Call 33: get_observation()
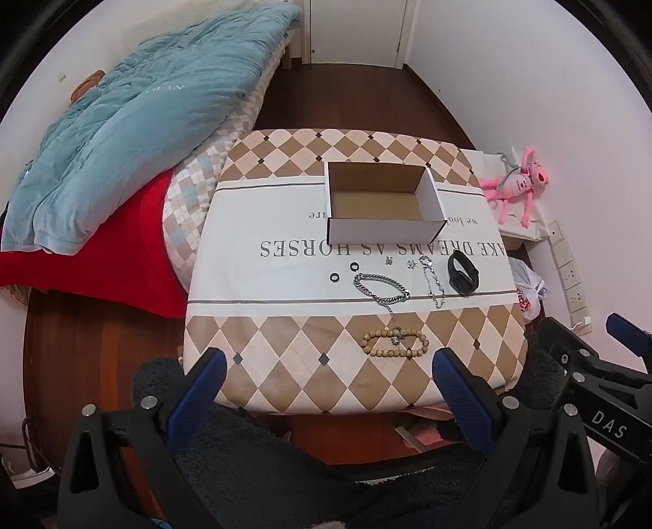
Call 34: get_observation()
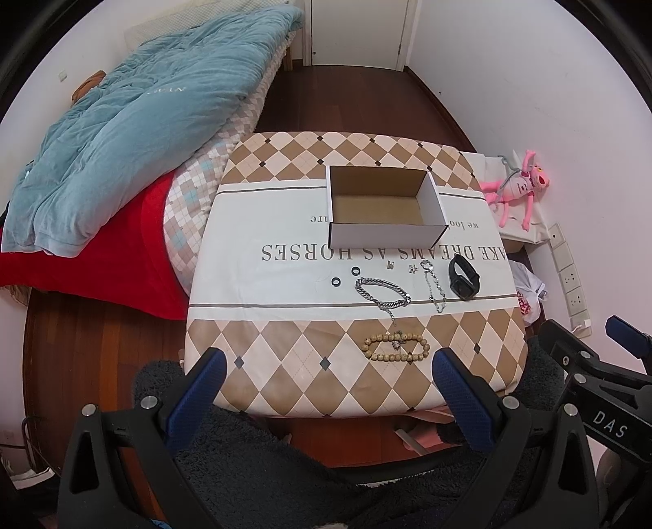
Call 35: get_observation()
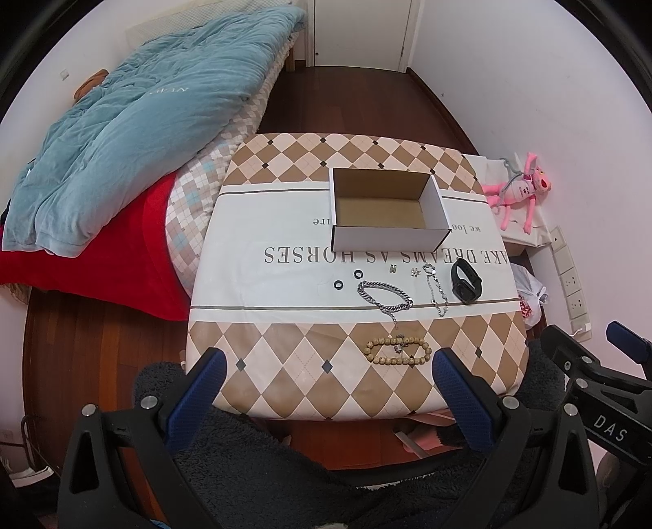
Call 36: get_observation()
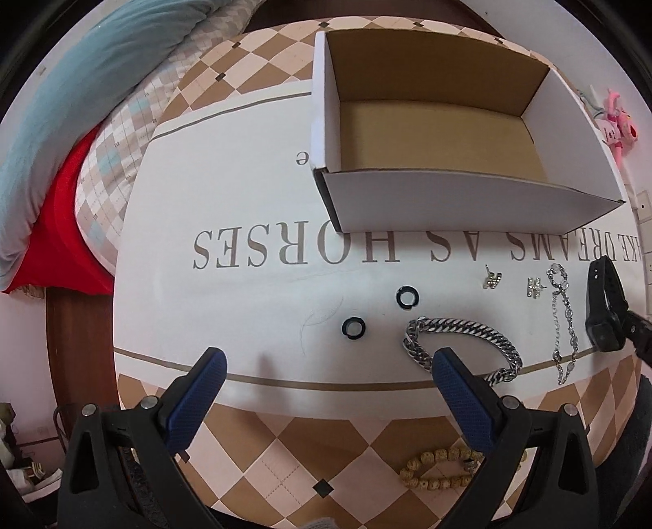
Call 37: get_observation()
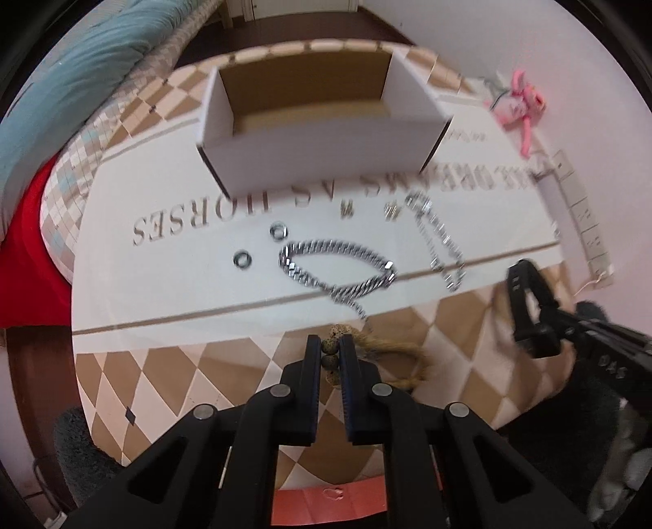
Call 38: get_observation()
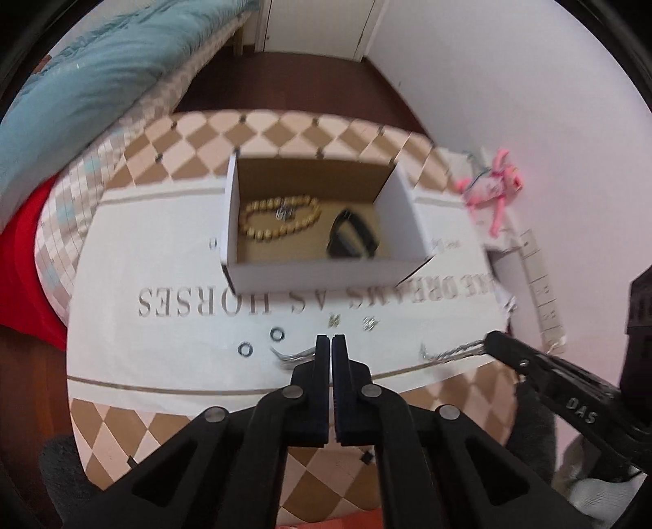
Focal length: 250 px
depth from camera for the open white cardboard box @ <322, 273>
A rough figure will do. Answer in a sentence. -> The depth is 21 cm.
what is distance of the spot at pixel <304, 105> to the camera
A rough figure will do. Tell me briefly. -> Depth: 111 cm.
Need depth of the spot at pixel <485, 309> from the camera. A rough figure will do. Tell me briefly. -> Roughly 30 cm.
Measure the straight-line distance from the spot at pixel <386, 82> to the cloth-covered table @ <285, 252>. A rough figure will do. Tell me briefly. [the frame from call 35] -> Around 205 cm.
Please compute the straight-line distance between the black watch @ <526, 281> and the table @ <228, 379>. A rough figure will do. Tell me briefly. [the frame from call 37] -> About 23 cm.
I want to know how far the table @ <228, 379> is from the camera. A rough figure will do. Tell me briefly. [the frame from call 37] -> 16 cm, roughly.
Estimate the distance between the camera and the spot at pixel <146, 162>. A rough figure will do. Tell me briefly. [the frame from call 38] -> Depth: 27 cm.
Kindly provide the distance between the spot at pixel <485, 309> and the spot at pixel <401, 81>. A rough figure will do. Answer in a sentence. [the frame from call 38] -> They're about 165 cm apart.
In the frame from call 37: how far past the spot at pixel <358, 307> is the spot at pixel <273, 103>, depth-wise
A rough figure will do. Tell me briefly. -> 4 cm.
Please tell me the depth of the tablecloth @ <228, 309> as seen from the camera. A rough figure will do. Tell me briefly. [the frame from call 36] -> Somewhere near 16 cm.
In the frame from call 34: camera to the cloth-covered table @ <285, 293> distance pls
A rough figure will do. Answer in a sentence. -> I'd estimate 37 cm.
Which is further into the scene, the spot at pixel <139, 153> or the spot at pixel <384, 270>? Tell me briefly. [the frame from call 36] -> Probably the spot at pixel <139, 153>.
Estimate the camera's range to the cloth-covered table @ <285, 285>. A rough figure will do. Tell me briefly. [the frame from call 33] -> 37 cm or so.
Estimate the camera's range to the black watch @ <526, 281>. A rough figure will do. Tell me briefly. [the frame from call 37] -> Estimated at 13 cm.
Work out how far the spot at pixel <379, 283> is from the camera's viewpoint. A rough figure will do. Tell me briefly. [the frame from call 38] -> Roughly 26 cm.
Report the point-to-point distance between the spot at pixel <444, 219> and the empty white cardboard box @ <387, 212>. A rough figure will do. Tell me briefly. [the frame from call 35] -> Straight line: 11 cm.
